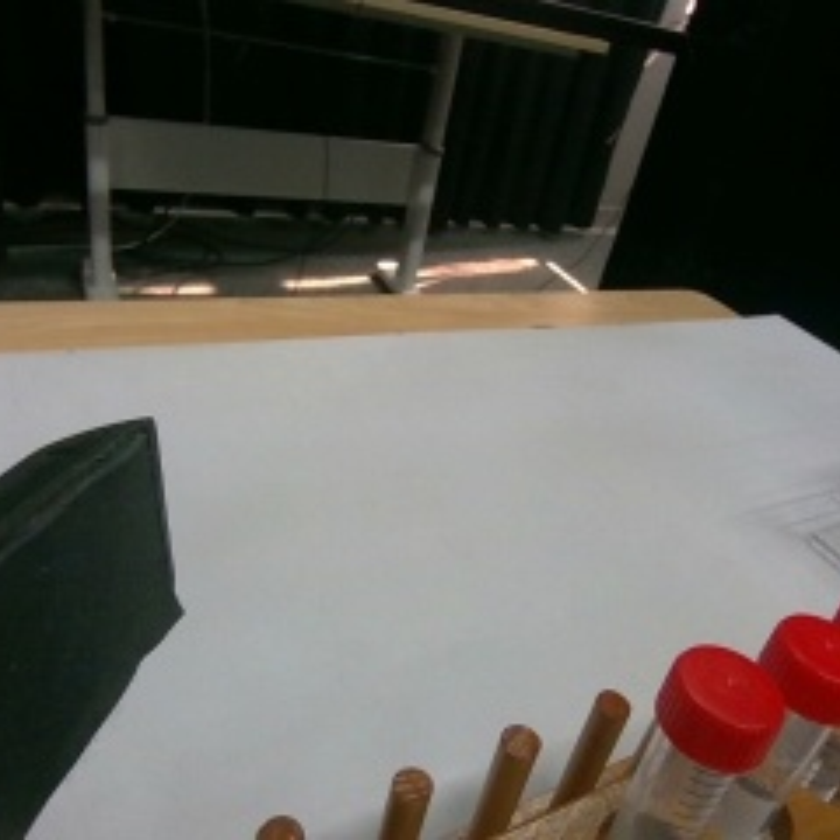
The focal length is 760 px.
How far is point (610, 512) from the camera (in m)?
0.397
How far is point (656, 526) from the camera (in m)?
0.397
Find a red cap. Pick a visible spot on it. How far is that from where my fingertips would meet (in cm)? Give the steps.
Where the fingertips would meet: pixel (539, 465), depth ~ 11.2 cm
Red cap: pixel (719, 705), depth ~ 13.3 cm
Ahead = object depth - fingertip depth = 13.3 - 11.2 = 2.1 cm
Right of the fingertips ~ 3.4 cm
Down from the fingertips ~ 4.3 cm
Straight-line distance = sqrt(ahead**2 + right**2 + down**2) = sqrt(2.1**2 + 3.4**2 + 4.3**2) = 5.9 cm
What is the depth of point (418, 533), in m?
0.349
